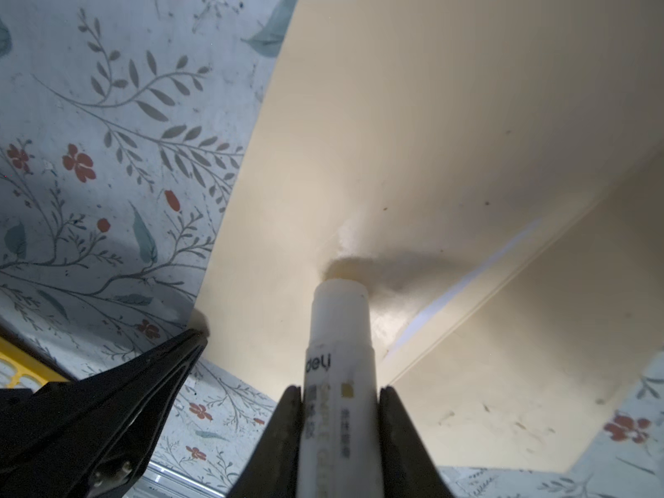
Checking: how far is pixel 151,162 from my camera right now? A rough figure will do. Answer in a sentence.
From the viewpoint of this photo, pixel 151,162 is 12 cm away.
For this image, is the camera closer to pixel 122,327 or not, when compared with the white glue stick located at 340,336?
no
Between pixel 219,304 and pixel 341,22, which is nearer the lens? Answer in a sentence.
From the camera's viewpoint, the closer of pixel 341,22 and pixel 219,304 is pixel 341,22.
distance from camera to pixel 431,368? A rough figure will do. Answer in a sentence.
Looking through the camera, pixel 431,368 is about 13 cm away.
